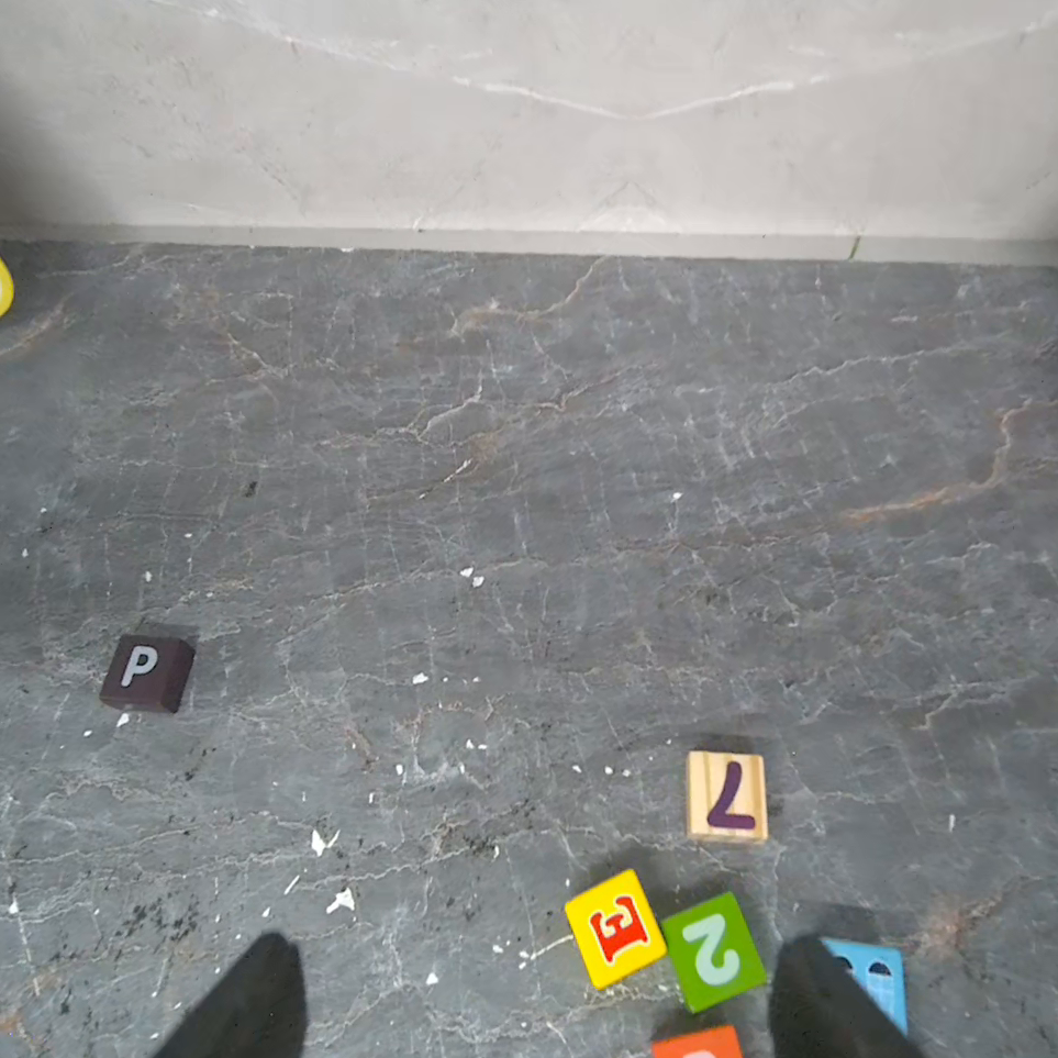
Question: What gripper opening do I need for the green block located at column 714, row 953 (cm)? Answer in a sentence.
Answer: The span of the green block located at column 714, row 953 from edge to edge is 3.0 cm.

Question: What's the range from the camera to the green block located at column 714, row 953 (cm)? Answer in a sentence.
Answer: Seen from the camera, the green block located at column 714, row 953 lies at a depth of 26.7 cm.

